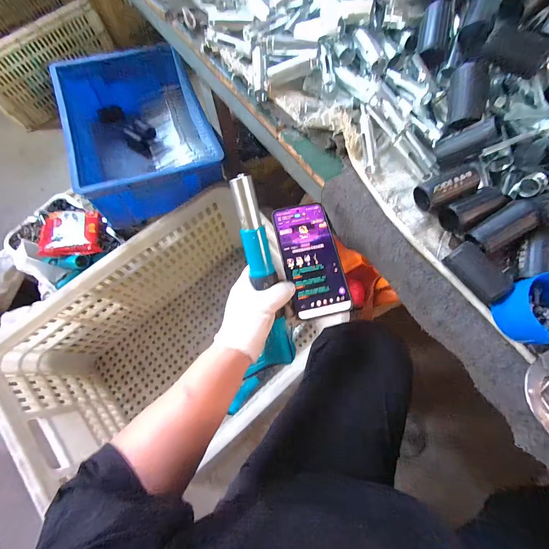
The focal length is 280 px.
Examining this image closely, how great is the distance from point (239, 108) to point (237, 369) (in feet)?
1.282

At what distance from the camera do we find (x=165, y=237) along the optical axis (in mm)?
676

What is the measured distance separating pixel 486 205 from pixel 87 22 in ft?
5.080

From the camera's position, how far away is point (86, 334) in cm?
76.7

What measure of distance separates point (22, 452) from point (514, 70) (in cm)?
94.2

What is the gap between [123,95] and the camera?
796mm

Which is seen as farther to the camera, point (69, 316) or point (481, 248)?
point (69, 316)

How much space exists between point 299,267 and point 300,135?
18.5 centimetres

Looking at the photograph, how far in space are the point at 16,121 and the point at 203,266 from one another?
1.015m

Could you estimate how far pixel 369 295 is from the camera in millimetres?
669

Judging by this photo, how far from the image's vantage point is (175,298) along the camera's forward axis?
0.945 m

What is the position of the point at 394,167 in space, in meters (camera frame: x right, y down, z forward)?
(0.157, -0.140, 0.366)

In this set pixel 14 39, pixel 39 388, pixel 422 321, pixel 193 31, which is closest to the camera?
pixel 422 321

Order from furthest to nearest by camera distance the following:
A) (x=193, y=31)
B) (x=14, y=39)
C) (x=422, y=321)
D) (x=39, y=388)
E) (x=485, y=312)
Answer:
(x=14, y=39)
(x=39, y=388)
(x=193, y=31)
(x=422, y=321)
(x=485, y=312)

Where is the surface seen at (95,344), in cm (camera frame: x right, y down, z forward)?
(-53.6, 20.8, 84.1)

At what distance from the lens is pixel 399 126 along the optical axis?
0.355 metres

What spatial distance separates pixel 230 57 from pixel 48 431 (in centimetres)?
78.8

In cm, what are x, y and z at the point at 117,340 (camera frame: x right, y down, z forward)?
(-50.4, 21.2, 90.1)

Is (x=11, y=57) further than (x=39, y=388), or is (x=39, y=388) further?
(x=11, y=57)

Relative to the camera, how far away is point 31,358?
0.660 m

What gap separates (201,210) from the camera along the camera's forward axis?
0.685 metres

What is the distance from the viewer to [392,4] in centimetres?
36.9

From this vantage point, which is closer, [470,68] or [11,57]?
[470,68]
